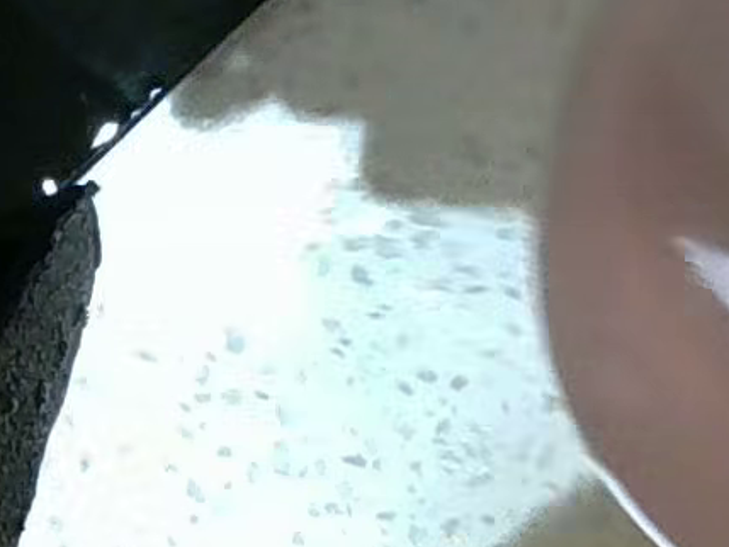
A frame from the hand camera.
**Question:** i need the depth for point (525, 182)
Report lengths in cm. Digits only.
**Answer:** 17.0

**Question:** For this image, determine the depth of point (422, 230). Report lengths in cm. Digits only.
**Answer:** 17.5

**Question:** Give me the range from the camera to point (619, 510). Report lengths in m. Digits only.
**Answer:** 0.189

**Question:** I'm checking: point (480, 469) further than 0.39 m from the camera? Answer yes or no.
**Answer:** No.

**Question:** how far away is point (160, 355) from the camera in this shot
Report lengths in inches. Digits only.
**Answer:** 7.4

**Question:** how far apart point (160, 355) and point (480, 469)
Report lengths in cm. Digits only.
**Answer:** 5.8

